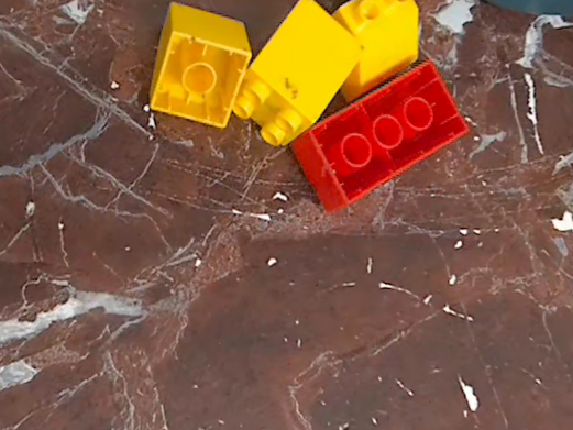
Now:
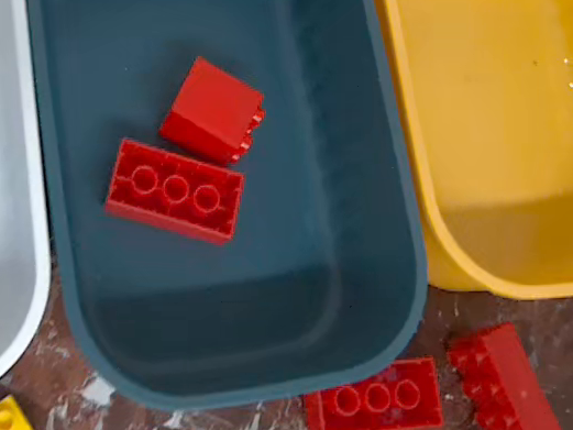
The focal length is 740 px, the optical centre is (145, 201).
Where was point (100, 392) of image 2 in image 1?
[457, 15]
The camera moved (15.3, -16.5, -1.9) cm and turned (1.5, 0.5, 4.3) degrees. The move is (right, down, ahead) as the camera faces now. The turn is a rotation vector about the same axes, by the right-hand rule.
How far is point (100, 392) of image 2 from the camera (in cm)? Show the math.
Same point in image 1: (457, 15)
Lens distortion: small, but non-square pixels can throw off triangulation
Estimated depth ≈ 35.7 cm
